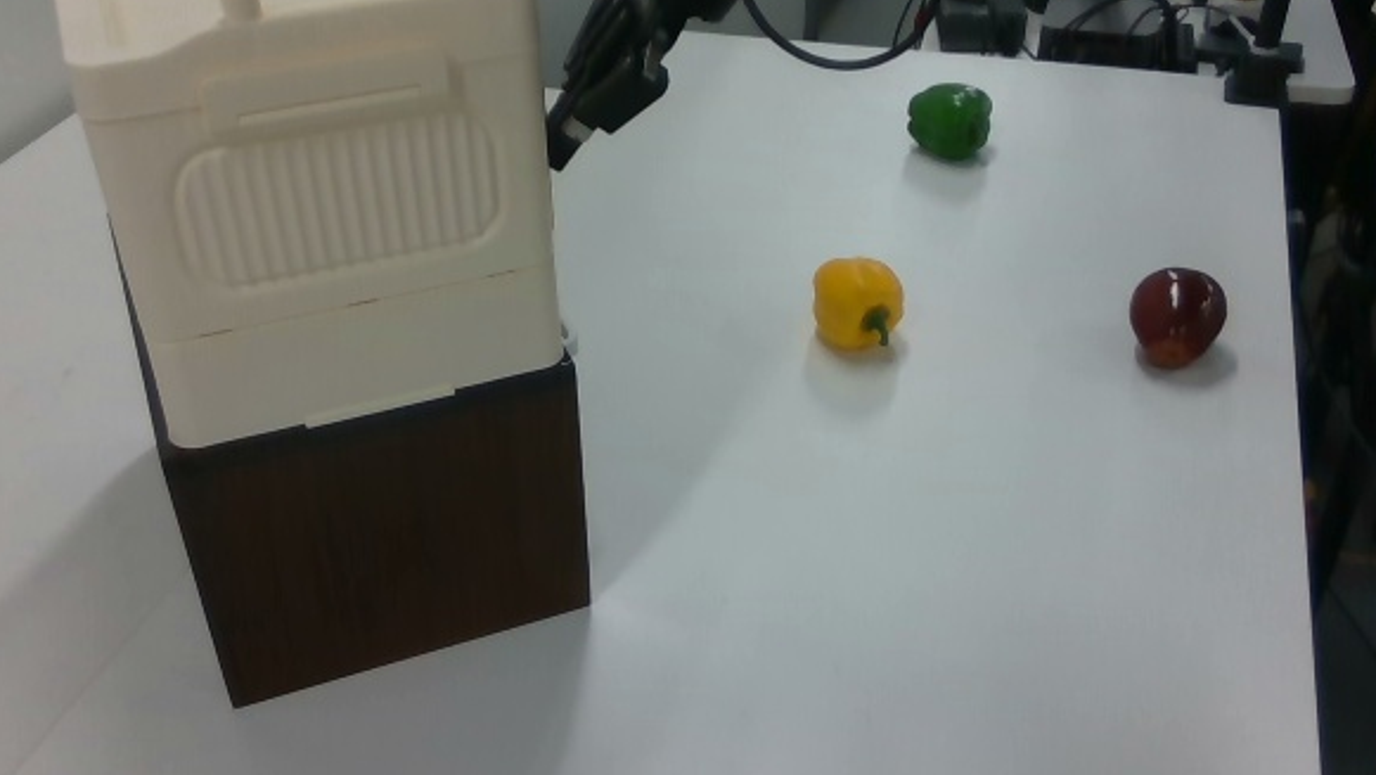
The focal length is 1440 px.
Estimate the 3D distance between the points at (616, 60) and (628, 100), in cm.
3.2
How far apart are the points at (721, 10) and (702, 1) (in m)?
0.017
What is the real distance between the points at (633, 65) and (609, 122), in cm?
5.3
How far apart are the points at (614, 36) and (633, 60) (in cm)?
4.2
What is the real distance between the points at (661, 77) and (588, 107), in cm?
5.2
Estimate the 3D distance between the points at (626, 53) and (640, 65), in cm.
3.3
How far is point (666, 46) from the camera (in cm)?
82.8
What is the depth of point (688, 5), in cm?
81.9
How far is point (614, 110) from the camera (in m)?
0.856
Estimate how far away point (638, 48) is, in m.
0.832
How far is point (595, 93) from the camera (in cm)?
83.7
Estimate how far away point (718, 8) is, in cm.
82.9
